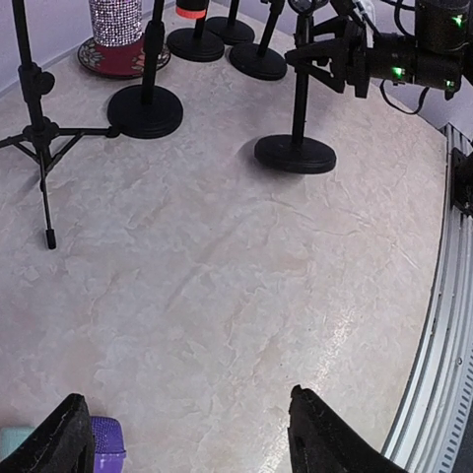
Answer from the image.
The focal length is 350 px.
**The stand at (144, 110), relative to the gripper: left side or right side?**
left

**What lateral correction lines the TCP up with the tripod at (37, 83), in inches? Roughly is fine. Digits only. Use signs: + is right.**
-5

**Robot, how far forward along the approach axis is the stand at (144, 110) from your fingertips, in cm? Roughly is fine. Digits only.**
43

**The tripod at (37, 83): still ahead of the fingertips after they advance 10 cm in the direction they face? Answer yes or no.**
Yes

